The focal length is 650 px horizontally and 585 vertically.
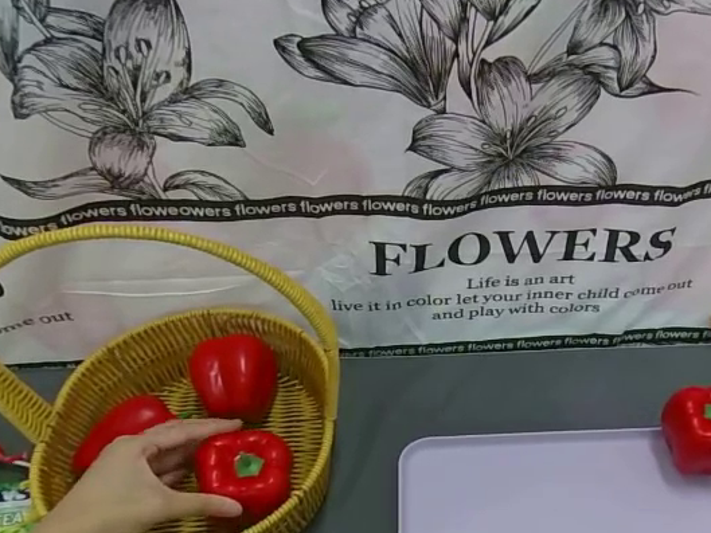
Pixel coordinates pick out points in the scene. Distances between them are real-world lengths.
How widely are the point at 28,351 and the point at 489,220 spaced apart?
18.78 inches

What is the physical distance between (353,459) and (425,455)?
66 millimetres

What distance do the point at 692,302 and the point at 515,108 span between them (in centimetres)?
32.7

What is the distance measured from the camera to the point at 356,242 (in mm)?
628

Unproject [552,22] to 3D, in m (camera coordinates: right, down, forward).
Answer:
(0.144, -0.195, 0.489)

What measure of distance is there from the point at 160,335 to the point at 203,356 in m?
0.07

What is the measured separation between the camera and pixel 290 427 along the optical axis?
2.020ft

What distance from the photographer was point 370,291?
2.174 feet

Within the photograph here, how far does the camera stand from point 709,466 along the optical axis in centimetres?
49.2

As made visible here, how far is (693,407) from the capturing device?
496 millimetres

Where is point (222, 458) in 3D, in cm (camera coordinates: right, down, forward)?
(-9.9, 16.0, 49.6)

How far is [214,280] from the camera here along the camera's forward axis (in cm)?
64.4

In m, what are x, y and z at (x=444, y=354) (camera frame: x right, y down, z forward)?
(0.095, 0.105, 0.696)

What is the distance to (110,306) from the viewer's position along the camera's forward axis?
2.238ft

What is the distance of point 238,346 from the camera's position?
0.62 metres

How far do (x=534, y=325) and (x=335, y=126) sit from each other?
0.31 meters

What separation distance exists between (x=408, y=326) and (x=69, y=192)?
0.32 metres

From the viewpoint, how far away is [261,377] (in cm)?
62.1

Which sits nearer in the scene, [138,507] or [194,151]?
[138,507]
